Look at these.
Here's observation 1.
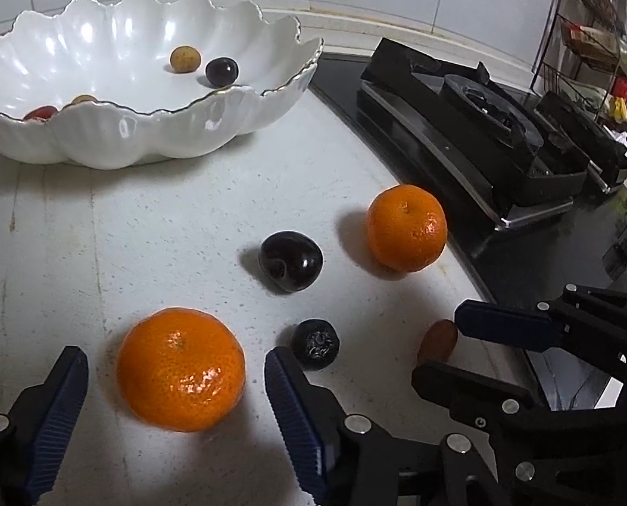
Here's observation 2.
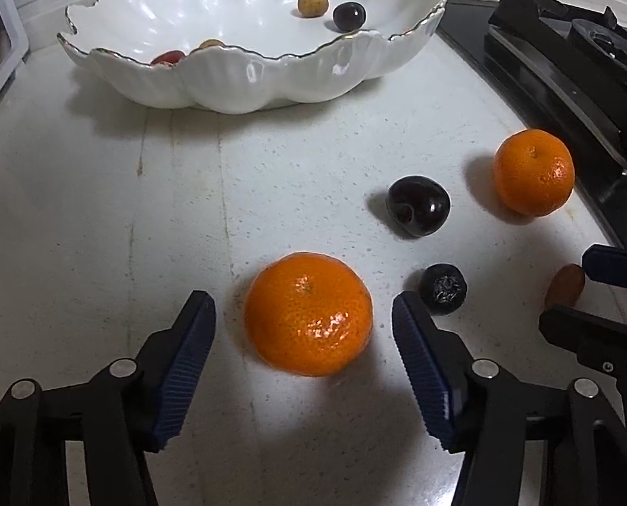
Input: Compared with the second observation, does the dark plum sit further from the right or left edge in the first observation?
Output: Right
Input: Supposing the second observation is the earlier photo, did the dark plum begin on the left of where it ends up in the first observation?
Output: No
